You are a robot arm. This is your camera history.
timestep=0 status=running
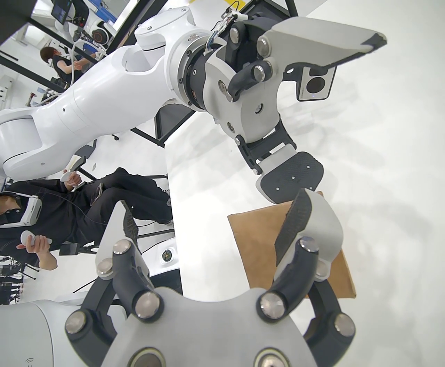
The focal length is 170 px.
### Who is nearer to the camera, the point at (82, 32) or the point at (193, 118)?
It's the point at (193, 118).

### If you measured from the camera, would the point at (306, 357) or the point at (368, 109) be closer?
The point at (306, 357) is nearer the lens.

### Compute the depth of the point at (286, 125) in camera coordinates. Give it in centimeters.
It's roughly 26.9cm from the lens.

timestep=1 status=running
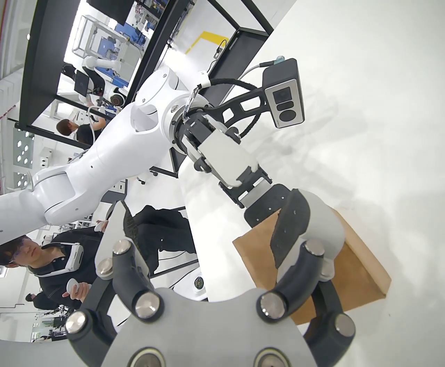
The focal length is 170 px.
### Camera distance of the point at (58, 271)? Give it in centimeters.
The point at (58, 271) sits about 79.2cm away.

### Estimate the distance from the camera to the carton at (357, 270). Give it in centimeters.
10.9cm, roughly.

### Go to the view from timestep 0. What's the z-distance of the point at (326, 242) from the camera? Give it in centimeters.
About 7.2cm from the camera.

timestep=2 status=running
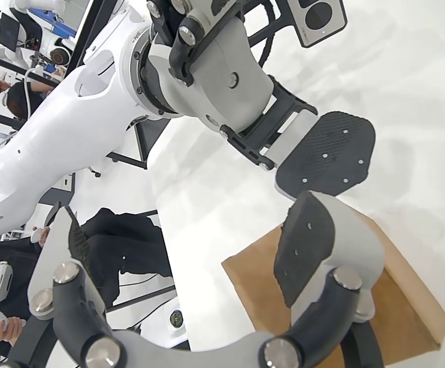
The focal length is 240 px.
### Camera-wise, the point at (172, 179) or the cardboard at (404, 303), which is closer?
The cardboard at (404, 303) is in front.

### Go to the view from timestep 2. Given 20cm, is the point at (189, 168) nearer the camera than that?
no

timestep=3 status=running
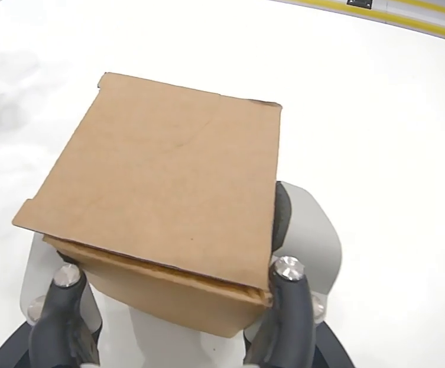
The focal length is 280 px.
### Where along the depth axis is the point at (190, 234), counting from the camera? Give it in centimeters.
The camera is 8.4cm from the point at (190, 234).

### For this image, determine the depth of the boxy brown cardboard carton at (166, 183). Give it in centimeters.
9.2cm.

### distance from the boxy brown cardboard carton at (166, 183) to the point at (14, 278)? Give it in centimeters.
It's about 14.5cm.

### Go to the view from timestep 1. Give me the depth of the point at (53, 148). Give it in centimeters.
Somewhere near 382.2cm.

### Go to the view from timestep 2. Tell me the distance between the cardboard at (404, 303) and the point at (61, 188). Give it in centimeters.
The distance is about 286.0cm.

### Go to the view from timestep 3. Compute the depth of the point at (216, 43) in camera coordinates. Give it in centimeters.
Close to 32.8cm.

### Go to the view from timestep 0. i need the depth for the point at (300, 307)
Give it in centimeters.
About 19.4cm from the camera.

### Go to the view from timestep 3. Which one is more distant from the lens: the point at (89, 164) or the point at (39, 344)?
The point at (89, 164) is deeper.

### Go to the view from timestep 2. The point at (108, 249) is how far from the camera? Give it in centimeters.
Roughly 82.8cm.

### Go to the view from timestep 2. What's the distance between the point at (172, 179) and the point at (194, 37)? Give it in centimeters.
I get 33.3cm.

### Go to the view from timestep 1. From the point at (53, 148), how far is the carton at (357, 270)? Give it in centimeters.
It comes to 554.9cm.

